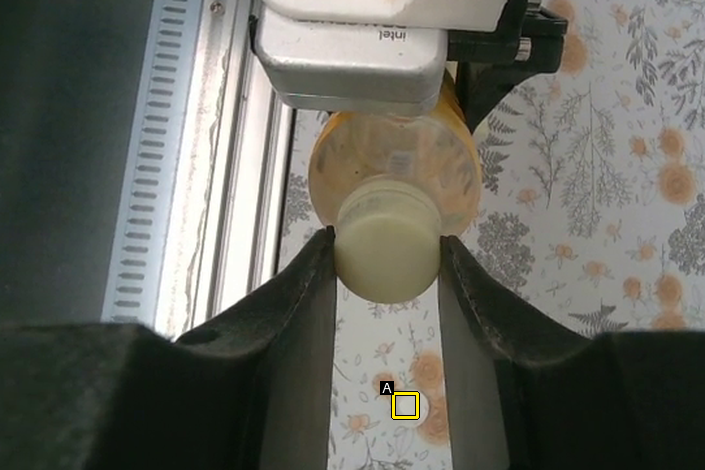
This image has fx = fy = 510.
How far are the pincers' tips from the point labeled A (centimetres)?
The gap is 33.3 cm.
